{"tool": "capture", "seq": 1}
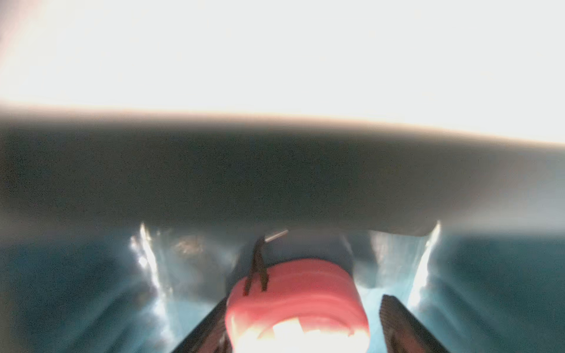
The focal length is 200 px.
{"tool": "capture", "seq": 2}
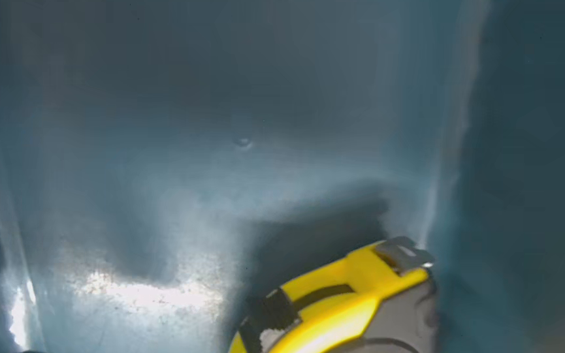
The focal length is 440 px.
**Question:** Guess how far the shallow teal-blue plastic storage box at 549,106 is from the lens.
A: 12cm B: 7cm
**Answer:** A: 12cm

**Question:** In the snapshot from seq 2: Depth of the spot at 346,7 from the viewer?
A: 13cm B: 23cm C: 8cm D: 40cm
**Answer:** A: 13cm

